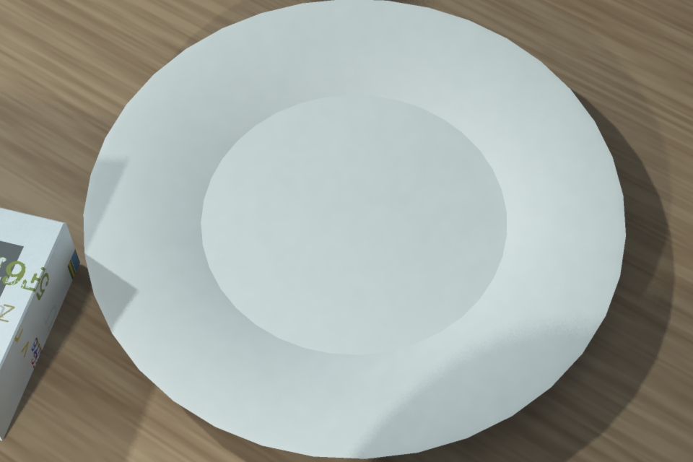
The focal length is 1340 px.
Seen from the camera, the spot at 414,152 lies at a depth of 61.6 centimeters.
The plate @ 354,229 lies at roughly 59.5 centimeters from the camera.
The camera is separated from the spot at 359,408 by 54.2 centimeters.
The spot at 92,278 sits 57.1 centimeters from the camera.
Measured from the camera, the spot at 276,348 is 56.2 centimeters away.
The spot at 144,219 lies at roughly 59.1 centimeters from the camera.
